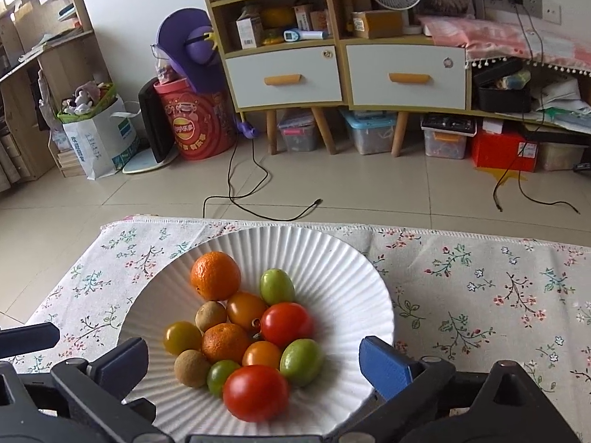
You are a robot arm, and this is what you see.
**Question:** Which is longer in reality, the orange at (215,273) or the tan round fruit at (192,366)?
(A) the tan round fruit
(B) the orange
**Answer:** B

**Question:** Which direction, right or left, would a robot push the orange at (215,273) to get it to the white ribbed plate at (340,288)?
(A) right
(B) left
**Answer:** A

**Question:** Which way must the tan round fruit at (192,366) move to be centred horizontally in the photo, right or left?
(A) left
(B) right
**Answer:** B

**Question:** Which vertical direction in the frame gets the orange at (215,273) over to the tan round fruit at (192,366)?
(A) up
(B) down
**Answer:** B

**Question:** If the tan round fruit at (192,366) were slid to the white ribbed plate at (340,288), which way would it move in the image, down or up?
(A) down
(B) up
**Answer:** B

